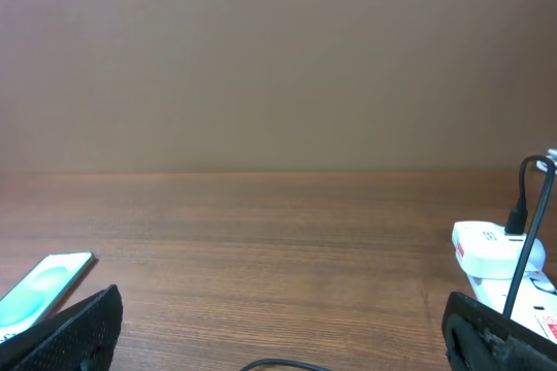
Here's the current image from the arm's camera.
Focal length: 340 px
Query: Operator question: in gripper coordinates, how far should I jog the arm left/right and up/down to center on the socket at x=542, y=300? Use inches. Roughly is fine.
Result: right 9 in; down 5 in
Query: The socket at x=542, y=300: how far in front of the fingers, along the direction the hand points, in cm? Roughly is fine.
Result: approximately 15 cm
